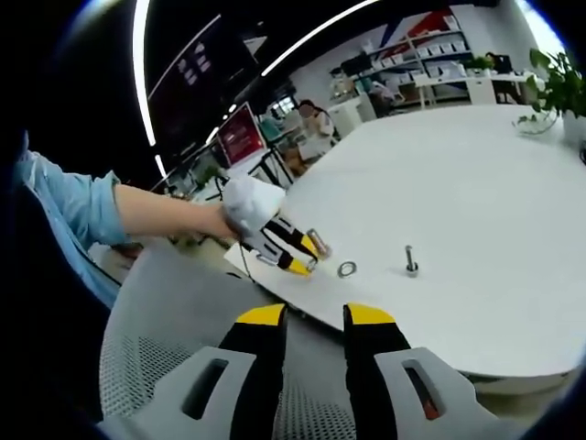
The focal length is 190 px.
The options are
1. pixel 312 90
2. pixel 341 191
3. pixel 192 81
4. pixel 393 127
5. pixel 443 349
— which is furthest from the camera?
pixel 312 90

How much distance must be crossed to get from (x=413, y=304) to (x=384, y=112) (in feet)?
14.834

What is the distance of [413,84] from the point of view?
3.187 meters

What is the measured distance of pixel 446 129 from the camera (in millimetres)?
553

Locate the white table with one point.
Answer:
(476, 202)

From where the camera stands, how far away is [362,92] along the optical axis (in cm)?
336.7

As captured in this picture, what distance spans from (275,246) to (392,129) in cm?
85.2

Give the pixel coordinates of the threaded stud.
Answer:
(412,261)

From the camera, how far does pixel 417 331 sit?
18.9 centimetres

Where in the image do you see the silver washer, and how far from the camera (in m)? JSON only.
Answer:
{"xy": [347, 269], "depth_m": 0.338}

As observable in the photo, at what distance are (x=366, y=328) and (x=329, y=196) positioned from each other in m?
0.527

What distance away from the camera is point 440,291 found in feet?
0.691

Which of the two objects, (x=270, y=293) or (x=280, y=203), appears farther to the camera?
(x=270, y=293)

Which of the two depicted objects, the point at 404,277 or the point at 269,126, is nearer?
the point at 404,277

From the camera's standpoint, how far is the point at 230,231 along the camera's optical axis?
282 mm

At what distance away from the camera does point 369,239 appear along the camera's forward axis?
0.369 meters

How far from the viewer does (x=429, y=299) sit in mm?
213

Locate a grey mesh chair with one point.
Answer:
(165, 367)

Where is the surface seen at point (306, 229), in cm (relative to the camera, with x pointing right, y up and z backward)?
(0.3, -2.2, -51.2)

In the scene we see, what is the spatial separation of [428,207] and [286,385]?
1.362 feet

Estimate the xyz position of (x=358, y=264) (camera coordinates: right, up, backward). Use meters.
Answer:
(0.096, -0.078, -0.336)
